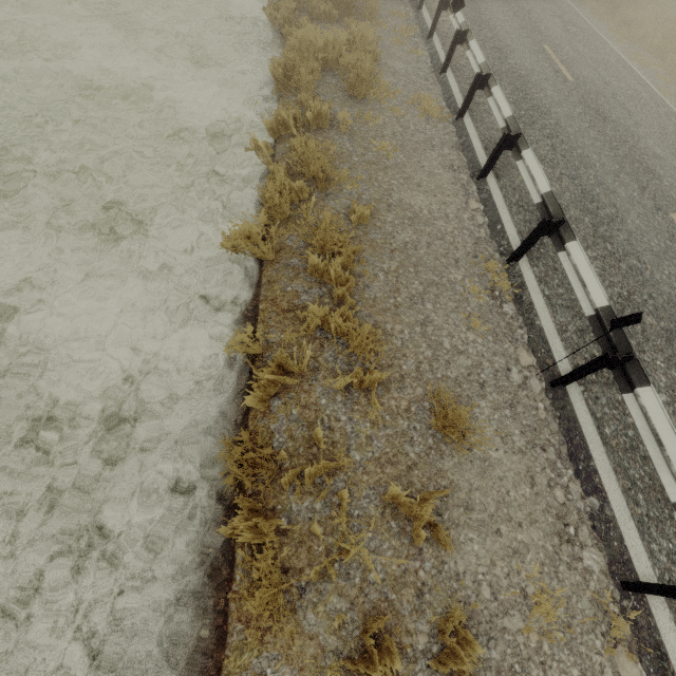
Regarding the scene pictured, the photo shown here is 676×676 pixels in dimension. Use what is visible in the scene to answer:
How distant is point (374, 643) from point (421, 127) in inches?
315

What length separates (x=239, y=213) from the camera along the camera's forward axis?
5277 mm

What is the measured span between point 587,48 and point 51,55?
1488 centimetres

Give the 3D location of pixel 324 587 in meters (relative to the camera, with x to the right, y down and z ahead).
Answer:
(-0.11, 2.07, 2.80)

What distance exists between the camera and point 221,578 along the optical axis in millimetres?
2898

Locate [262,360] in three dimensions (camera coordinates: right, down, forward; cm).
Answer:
(-87, 26, 388)

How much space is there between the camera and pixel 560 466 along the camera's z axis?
12.2 ft

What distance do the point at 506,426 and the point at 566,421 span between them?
0.74 meters

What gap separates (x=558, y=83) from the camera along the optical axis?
344 inches

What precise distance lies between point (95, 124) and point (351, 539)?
7643 millimetres

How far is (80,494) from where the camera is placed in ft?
10.6

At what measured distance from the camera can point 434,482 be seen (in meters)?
3.39

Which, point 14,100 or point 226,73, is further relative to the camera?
point 226,73

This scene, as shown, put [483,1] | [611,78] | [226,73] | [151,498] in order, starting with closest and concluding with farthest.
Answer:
[151,498] → [226,73] → [611,78] → [483,1]

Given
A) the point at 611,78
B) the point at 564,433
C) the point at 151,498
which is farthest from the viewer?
the point at 611,78

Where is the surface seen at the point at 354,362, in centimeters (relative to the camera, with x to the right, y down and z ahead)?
(19, 29, 389)

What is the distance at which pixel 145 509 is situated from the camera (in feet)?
10.6

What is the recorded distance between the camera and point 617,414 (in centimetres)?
398

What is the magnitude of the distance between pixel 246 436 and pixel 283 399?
619 mm

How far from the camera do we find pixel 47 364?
3787 mm

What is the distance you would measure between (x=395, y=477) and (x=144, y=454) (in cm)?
257

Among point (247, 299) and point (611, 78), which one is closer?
point (247, 299)

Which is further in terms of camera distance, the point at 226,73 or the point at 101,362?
the point at 226,73
